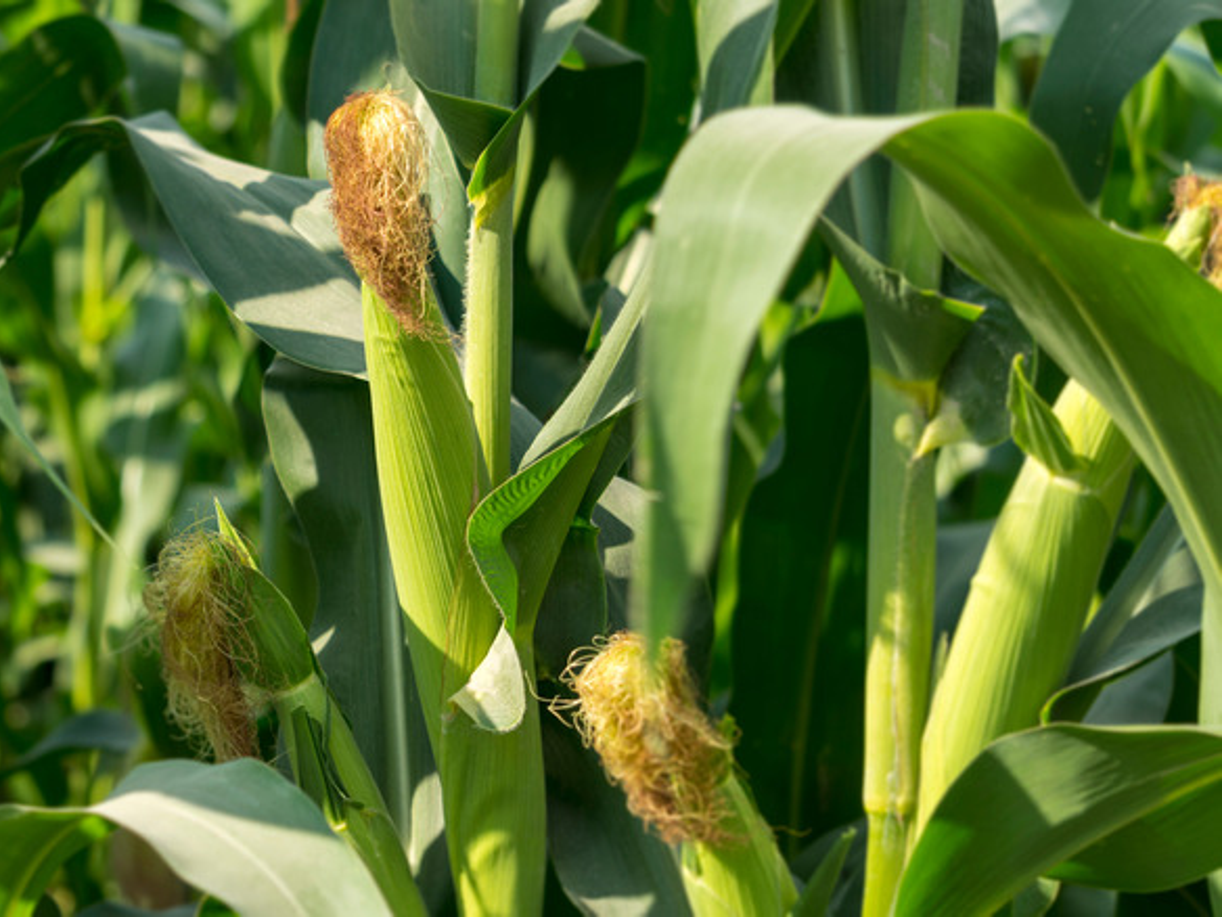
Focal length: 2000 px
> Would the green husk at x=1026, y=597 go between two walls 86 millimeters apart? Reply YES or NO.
YES
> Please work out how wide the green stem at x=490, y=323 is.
approximately 20 millimeters
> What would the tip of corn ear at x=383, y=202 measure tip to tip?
approximately 103 millimeters
